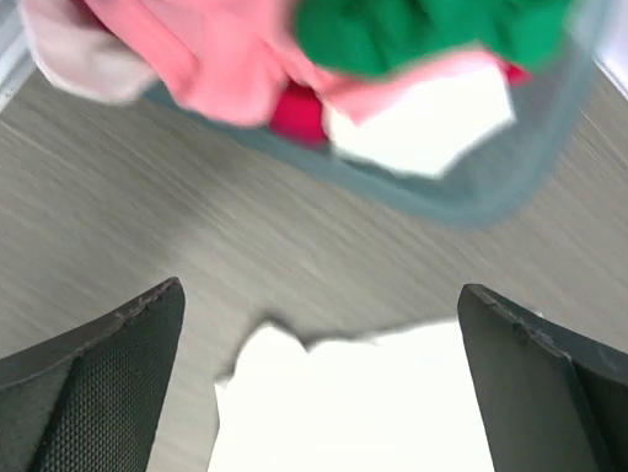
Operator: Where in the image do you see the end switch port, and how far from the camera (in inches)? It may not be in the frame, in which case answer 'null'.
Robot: null
Operator: Give the depth of pixel (282, 229) relative to the camera. Tell me briefly.
Robot: 14.7 inches.
Operator: Can you see the basket?
Robot: yes
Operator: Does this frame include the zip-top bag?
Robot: no
